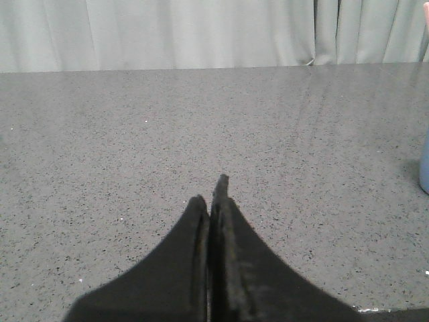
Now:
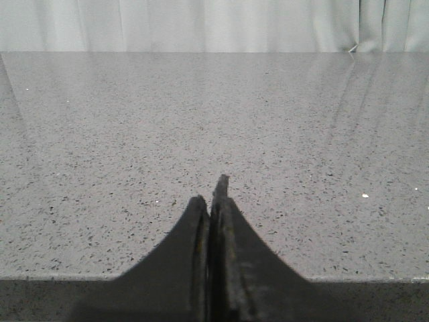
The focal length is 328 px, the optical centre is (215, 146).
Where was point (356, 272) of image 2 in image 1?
hidden
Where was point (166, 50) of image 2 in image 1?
[138, 66]
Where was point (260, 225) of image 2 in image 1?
hidden
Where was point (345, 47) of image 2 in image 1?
[303, 61]
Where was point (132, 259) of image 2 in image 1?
hidden
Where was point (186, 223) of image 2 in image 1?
on the gripper
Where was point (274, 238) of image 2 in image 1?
hidden
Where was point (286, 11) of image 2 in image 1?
[249, 29]
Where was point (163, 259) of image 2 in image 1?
on the gripper
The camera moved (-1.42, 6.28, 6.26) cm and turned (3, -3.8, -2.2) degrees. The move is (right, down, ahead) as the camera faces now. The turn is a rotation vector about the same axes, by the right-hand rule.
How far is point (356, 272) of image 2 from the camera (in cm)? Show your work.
Match in image 1: hidden, so can't triangulate
Depth by eye ≈ 19.1 cm
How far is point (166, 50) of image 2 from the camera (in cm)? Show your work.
Match in image 1: (138, 66)
Lens distortion: small
Without the rotation = (138, 66) rotated by (-3, 3.8, 2.2) degrees = (164, 82)
Shift in y = 82 − 50 = 32 px
Pixels from centre = 82 − 146 = -64 px
Depth = (focal length × move down − pixels from centre × move ahead) ÷ shift = (328 × 6.28 − (-64) × 6.26) ÷ 32 = (2059.84 − (-400.64)) ÷ 32 = 2460.48 ÷ 32 = 76.9 cm
